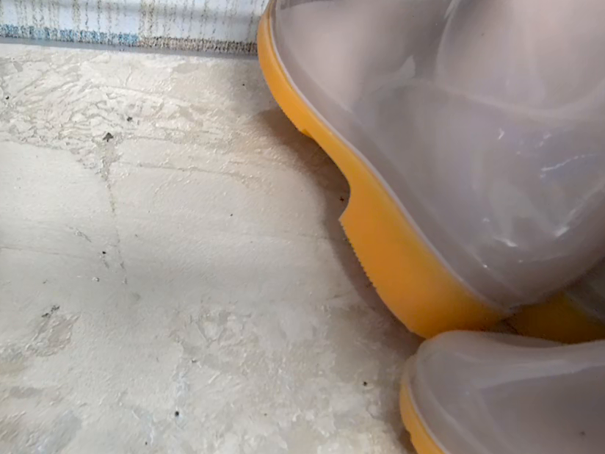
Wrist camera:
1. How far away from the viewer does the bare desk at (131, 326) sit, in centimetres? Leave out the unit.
19.9
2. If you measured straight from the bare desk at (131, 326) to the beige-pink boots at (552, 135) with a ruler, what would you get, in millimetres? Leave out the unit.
164
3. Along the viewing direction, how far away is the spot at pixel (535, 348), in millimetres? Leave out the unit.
196
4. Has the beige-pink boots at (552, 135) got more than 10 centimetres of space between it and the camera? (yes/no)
yes
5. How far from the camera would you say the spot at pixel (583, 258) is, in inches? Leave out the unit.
8.1
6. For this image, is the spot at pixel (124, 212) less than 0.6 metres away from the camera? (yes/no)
yes
